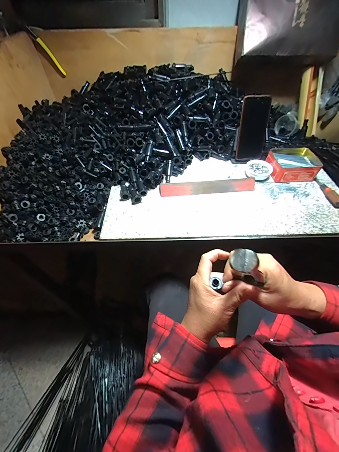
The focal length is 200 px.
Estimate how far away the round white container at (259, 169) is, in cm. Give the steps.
Edge pixels: (244, 170), (273, 170)
Physical size across the line of sight ≈ 8.3 cm
Size in pixels = 273 − 244 = 29 px
Distance = focal length × physical size / size in pixels = 200 × 8.3 / 29 = 57.2 cm
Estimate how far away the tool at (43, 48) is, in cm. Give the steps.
Edge pixels: (25, 26), (66, 76)
Physical size across the line of sight ≈ 21.0 cm
Size in pixels = √((66 − 25)² + (76 − 26)²) = 65 px
Distance = focal length × physical size / size in pixels = 200 × 21.0 / 65 = 64.6 cm
